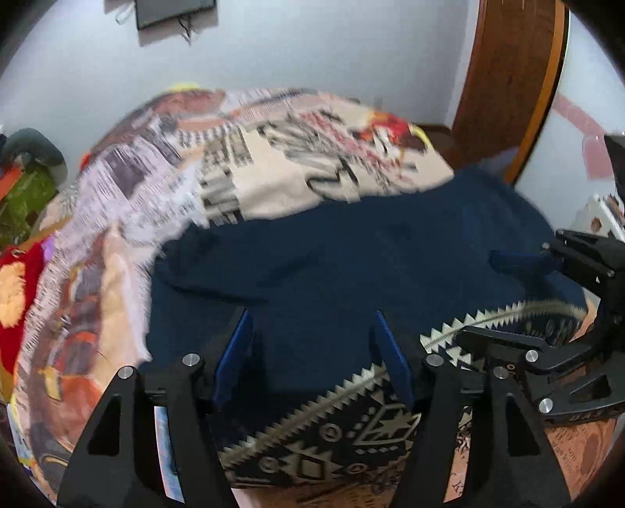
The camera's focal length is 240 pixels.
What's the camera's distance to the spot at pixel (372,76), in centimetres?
127.4 centimetres
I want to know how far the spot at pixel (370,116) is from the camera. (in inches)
17.3 inches
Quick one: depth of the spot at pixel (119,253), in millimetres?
242 millimetres
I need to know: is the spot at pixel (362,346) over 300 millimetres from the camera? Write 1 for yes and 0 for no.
0
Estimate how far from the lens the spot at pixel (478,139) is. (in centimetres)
151.0 centimetres
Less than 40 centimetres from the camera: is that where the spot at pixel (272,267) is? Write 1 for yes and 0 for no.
1
